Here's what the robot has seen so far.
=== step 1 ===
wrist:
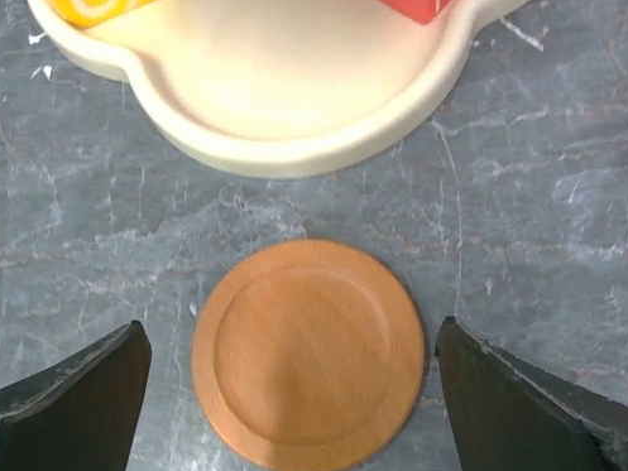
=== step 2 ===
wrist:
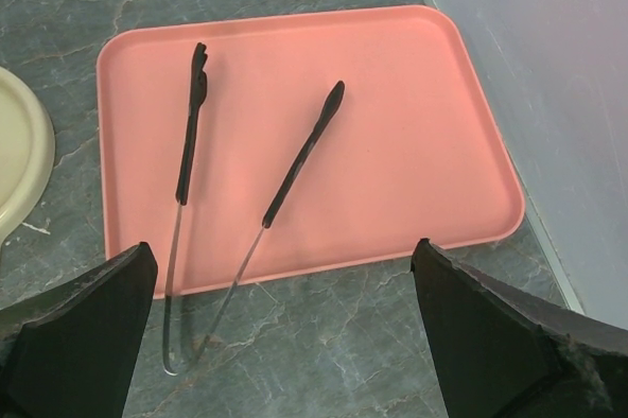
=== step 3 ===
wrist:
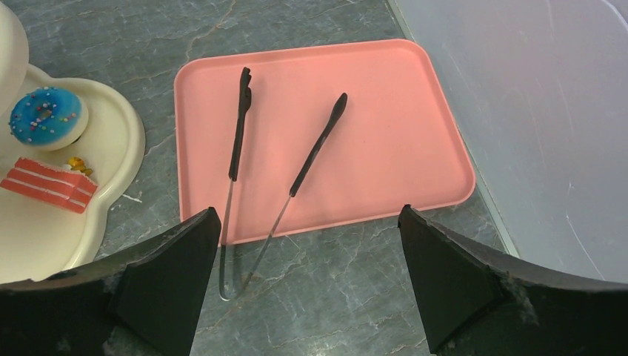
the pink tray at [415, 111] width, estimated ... 308 mm
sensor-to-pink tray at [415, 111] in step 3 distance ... 377 mm
